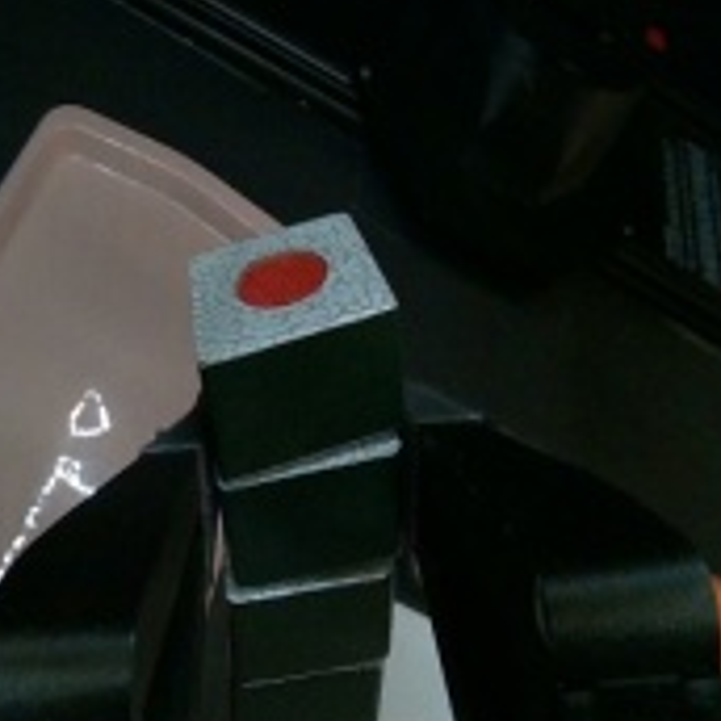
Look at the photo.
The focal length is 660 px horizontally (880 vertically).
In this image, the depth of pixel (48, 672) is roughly 6.8 cm.
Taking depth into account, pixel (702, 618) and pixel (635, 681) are 0.9 cm apart.
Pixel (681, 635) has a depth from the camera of 7.8 cm.
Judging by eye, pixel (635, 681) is 7.8 cm from the camera.
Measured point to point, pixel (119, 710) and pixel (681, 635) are 6.2 cm apart.
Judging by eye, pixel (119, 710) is 6.8 cm from the camera.
